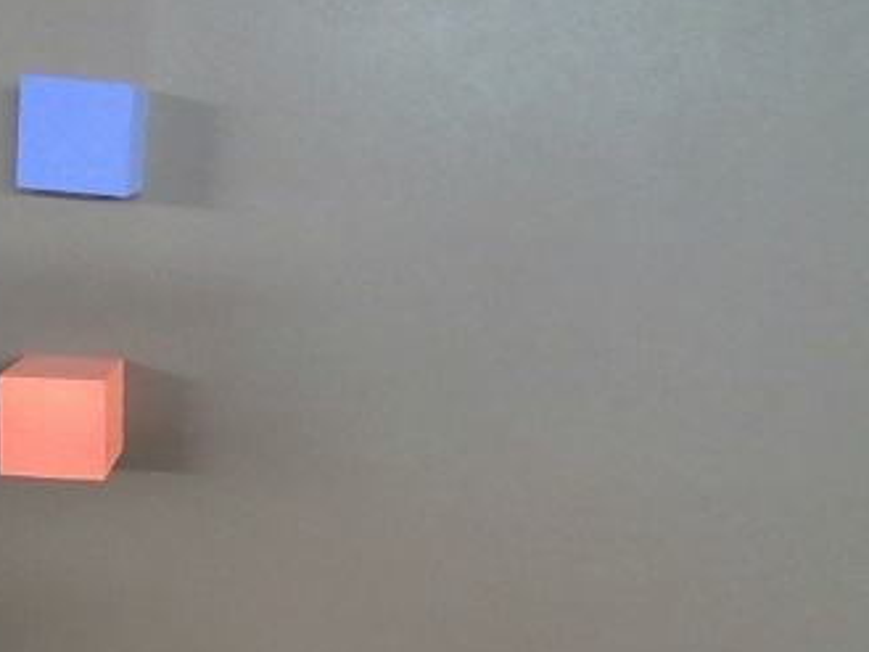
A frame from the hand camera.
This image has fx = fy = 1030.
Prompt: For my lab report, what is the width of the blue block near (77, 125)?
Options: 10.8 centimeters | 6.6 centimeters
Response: 6.6 centimeters

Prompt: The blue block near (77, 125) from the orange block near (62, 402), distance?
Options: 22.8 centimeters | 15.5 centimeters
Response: 15.5 centimeters

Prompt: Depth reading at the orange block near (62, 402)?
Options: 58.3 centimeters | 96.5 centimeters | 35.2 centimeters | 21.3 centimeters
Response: 58.3 centimeters

